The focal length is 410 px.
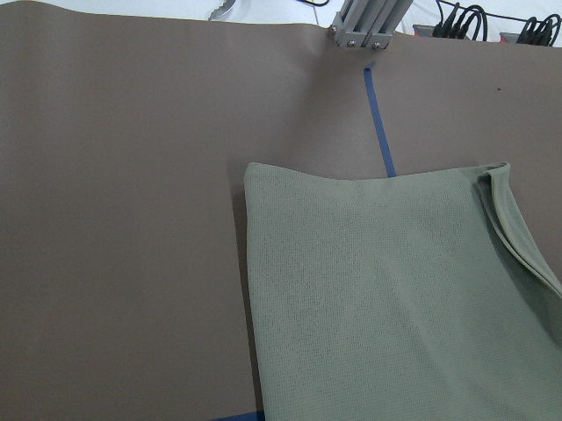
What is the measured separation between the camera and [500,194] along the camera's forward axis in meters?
0.459

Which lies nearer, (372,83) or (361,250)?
(361,250)

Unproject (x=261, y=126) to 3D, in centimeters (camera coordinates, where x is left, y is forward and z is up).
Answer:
(2.1, 41.7, 8.8)

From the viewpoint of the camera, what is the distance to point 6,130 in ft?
1.162

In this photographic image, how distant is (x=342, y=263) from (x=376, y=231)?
5.2cm

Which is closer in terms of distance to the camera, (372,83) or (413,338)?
(413,338)

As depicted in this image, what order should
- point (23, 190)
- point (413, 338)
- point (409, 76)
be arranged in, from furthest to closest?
point (409, 76)
point (413, 338)
point (23, 190)

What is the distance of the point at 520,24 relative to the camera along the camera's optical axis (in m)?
0.737

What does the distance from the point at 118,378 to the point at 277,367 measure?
12.1cm

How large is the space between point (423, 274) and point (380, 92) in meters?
0.214

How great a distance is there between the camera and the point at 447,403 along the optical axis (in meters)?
0.354

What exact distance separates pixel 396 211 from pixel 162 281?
0.780 feet

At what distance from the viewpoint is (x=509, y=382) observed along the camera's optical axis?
375mm

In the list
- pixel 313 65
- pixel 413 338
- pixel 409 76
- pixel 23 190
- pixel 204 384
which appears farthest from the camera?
pixel 409 76

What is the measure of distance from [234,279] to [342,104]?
0.230 m

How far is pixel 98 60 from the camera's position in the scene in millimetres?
401

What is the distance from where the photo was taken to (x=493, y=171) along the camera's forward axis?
46.7cm

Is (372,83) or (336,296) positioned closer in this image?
(336,296)

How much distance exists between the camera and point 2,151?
347 mm

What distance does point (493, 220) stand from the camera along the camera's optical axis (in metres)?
0.443

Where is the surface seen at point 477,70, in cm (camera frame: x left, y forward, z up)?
(-25.2, 52.5, 18.4)

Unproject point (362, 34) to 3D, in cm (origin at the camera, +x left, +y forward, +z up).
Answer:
(-9.1, 46.2, 20.2)

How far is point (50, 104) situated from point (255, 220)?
0.215m
